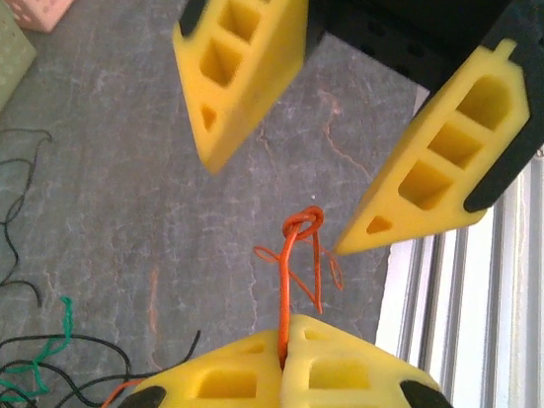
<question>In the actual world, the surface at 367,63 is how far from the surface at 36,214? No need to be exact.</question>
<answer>0.36 m</answer>
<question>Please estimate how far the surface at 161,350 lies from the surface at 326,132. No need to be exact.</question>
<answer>0.24 m</answer>
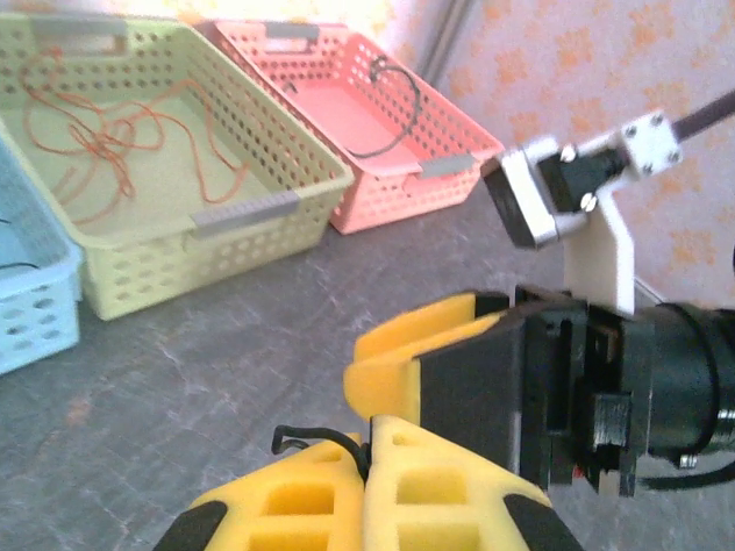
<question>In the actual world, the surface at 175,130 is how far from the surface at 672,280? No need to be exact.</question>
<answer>0.65 m</answer>
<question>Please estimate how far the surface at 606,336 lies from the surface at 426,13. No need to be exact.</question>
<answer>0.70 m</answer>
